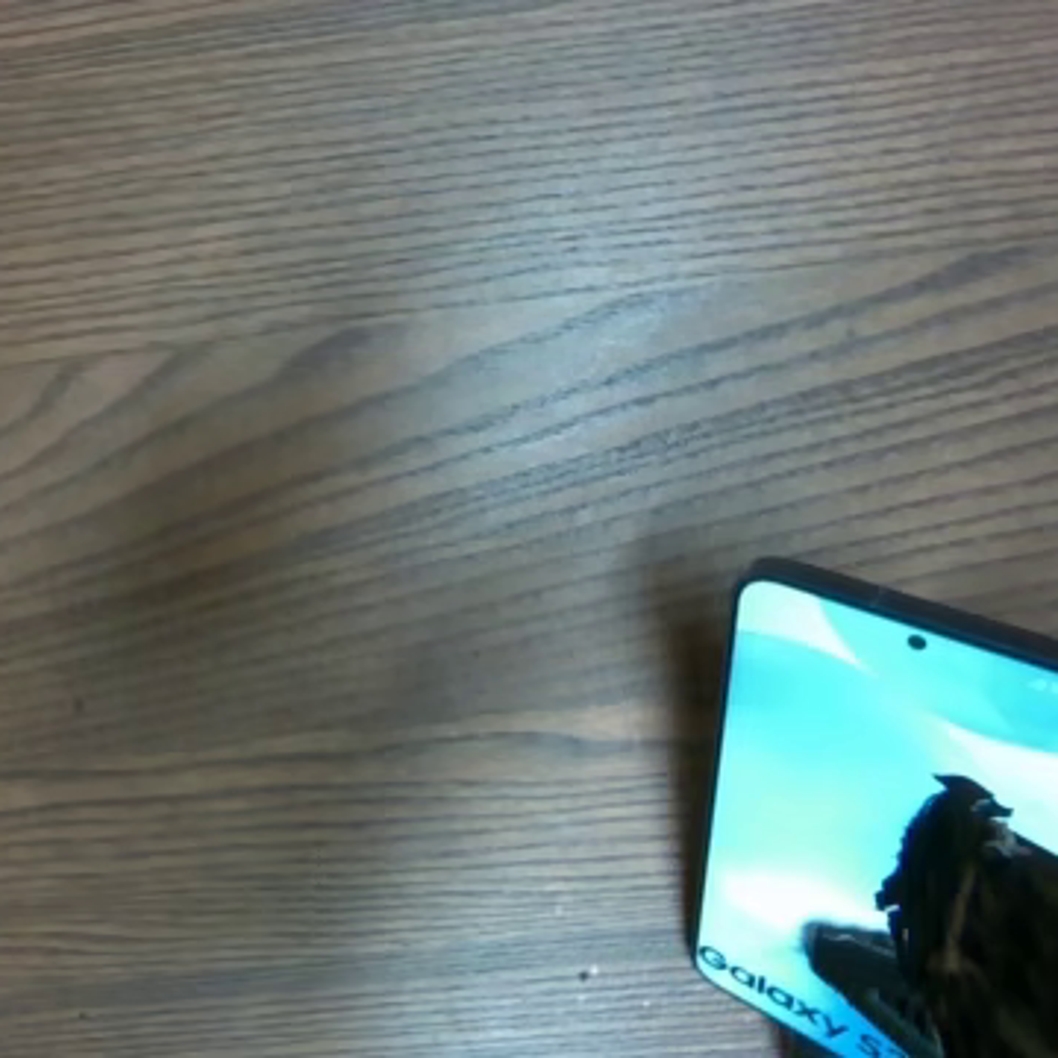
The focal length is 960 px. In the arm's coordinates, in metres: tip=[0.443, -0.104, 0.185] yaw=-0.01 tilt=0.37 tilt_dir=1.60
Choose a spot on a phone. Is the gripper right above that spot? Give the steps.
Phone: pixel (891, 692)
Going straight down, the gripper lands at: (394, 592)
Gap right in the picture ≈ 0.107 m
Gap up in the picture ≈ -0.008 m
Picture right, in the arm's axes = (cos(yaw), sin(yaw)) = (cos(-0.01), sin(-0.01)) = (1.000, -0.010)
Picture up, in the arm's axes = (-sin(yaw), cos(yaw)) = (0.010, 1.000)
Move = gap right * picture right + gap up * picture up = 0.107 * (1.000, -0.010) + (-0.008) * (0.010, 1.000) = (0.107, -0.009) m
Goal = tip + move = (0.443, -0.104) + (0.107, -0.009) = (0.550, -0.113) m
Distance to move = sqrt(0.107^2 + (-0.009)^2) = 0.107 m
Lined up (within 0.02 m)? 0.107 >= 0.02, so no
